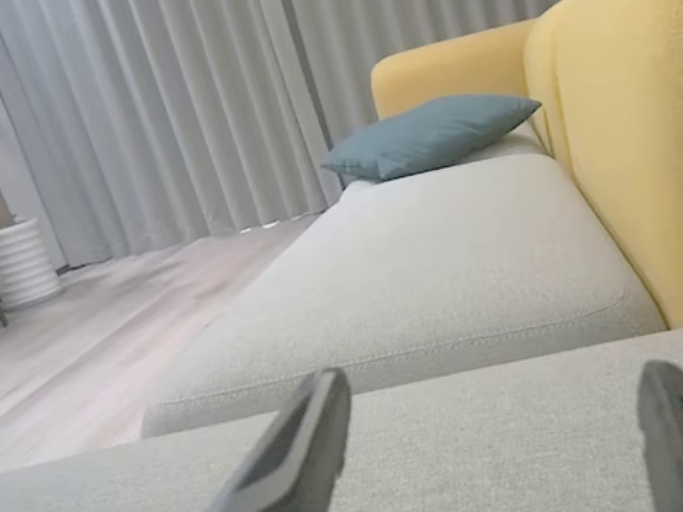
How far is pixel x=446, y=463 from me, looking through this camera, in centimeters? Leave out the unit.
37.8
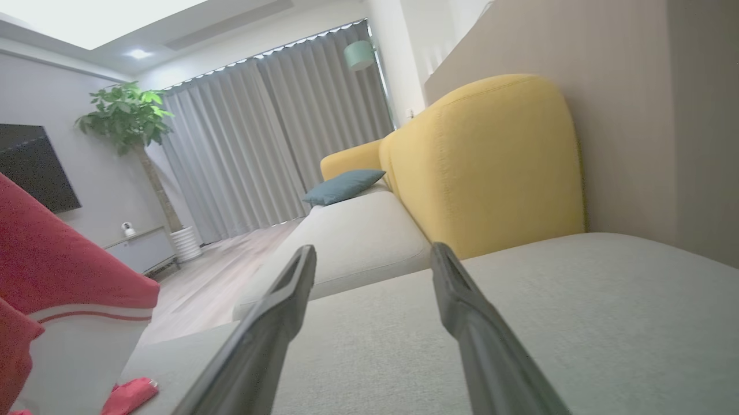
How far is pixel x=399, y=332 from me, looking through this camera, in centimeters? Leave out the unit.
35.0
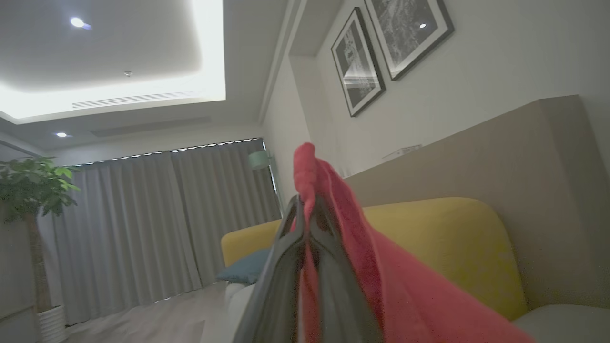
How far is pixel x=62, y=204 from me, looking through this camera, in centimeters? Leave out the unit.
246.4
